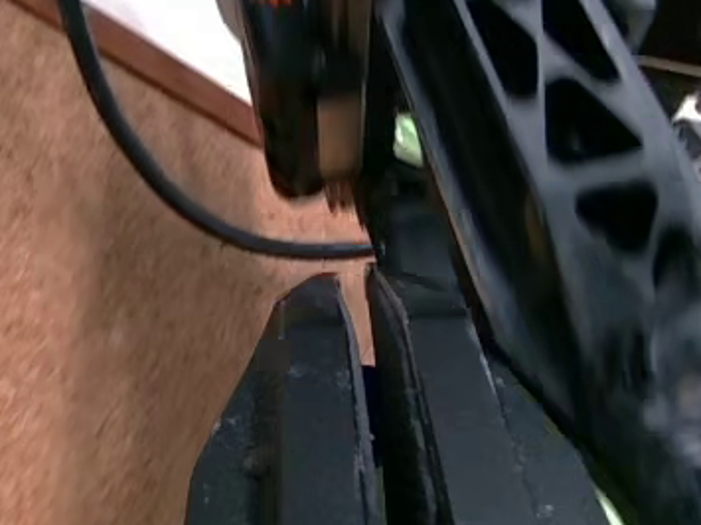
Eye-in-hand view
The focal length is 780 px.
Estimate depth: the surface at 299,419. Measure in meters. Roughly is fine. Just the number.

0.07

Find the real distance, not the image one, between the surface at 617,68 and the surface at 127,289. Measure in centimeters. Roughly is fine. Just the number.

13

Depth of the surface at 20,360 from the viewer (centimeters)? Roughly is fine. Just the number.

15

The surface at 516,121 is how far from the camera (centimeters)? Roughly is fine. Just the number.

8

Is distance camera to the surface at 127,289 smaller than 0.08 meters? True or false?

False

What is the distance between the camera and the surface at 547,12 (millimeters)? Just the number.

94

